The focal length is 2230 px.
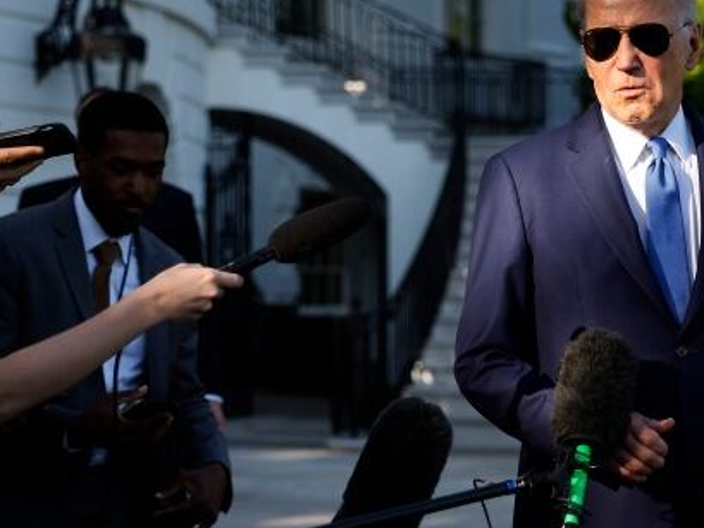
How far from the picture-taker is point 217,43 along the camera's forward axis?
80.3ft

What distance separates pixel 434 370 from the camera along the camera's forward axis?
22.6 m

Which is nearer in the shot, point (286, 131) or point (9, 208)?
point (9, 208)

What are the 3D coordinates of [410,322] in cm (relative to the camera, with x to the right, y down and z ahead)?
(61, 61, 2314)

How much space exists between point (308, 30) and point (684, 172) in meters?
23.3

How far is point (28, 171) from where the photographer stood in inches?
123

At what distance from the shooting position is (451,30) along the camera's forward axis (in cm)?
3041

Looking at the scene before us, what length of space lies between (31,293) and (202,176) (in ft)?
58.0

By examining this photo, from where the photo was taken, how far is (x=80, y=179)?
526 centimetres

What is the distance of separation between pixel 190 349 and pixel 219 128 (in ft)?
68.5

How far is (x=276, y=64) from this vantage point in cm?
2490

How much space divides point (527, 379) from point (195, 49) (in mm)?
18437

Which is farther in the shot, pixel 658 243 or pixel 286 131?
pixel 286 131

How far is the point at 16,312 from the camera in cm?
494

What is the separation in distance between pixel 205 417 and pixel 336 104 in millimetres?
20348

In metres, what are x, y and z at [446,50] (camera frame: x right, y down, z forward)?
(1.21, -2.73, 28.60)

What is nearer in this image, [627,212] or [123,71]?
[627,212]

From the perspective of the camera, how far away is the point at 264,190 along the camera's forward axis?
28817mm

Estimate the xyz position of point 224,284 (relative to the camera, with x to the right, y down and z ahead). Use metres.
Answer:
(-0.17, 0.03, 3.00)

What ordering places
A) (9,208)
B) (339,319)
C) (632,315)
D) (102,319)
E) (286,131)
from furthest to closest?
1. (286,131)
2. (339,319)
3. (9,208)
4. (632,315)
5. (102,319)

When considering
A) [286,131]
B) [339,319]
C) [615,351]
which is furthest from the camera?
[286,131]

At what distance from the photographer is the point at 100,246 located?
16.6 feet

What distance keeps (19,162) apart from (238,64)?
2172cm
